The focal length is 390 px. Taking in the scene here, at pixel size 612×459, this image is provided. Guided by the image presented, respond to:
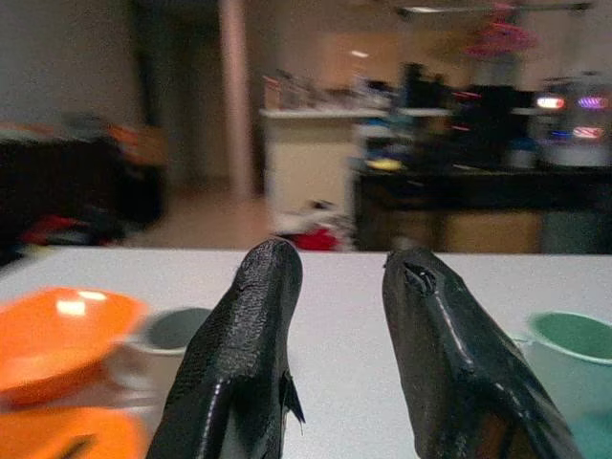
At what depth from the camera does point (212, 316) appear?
6.9 cm

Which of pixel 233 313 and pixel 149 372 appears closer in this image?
pixel 233 313

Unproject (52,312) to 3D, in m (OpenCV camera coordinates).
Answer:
(-0.329, 0.106, 0.494)

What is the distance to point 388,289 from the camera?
0.307 feet

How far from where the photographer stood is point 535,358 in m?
0.346

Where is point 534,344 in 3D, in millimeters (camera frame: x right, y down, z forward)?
(199, 103, 347)

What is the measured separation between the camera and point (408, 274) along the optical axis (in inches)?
3.15

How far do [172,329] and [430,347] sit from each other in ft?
1.272

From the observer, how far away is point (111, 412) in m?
0.362

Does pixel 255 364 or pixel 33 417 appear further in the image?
pixel 33 417

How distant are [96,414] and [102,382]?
51 mm

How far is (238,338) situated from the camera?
6.2 centimetres

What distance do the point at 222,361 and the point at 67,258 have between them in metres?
0.940

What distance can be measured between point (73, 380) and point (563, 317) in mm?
489

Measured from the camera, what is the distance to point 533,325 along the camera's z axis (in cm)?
36.6

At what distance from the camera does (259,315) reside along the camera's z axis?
0.215 feet

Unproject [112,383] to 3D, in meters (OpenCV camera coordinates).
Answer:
(-0.207, 0.162, 0.405)

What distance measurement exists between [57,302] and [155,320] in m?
0.195

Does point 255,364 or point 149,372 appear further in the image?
point 149,372

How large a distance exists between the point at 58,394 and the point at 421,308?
1.462ft

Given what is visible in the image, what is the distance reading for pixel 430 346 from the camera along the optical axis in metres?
0.067
